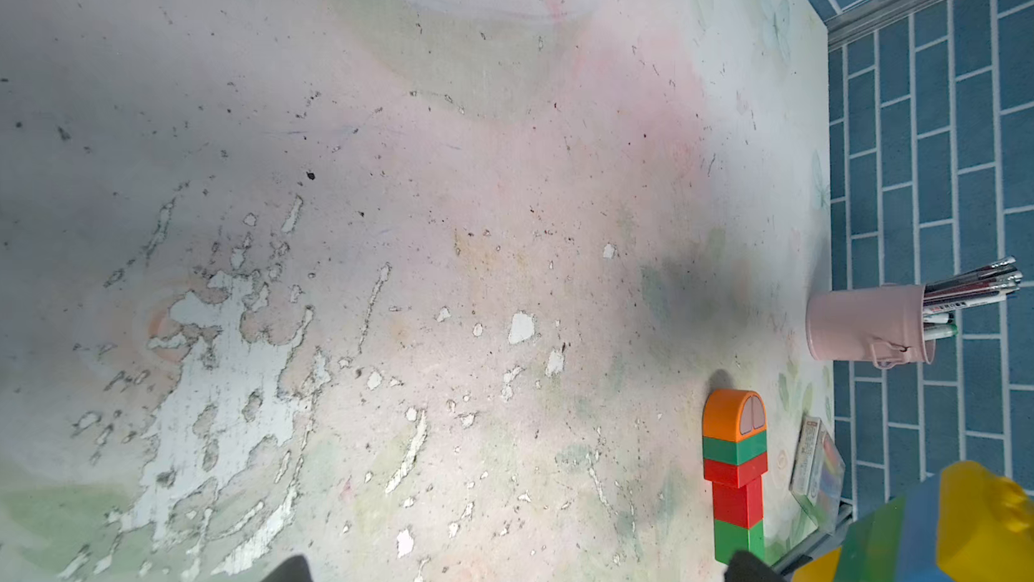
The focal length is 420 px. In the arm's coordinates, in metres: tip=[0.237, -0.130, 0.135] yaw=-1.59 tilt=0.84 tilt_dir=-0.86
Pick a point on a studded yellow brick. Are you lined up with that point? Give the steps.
Studded yellow brick: pixel (1001, 556)
Going straight down, the gripper lands at: (342, 452)
Offset right in the picture ≈ 0.183 m
Offset up in the picture ≈ -0.030 m
Picture right, in the arm's axes = (cos(yaw), sin(yaw)) = (cos(-1.59), sin(-1.59)) = (-0.019, -1.000)
Picture up, in the arm's axes = (-sin(yaw), cos(yaw)) = (1.000, -0.019)
Move = offset right × picture right + offset up × picture up = 0.183 × (-0.019, -1.000) + (-0.030) × (1.000, -0.019) = (-0.033, -0.182) m
Target = tip + move = (0.237, -0.130) + (-0.033, -0.182) = (0.204, -0.312) m
Distance to move = √((-0.033)² + (-0.182)²) = 0.185 m
Lined up (within 0.02 m)? 0.185 ≥ 0.02, so no
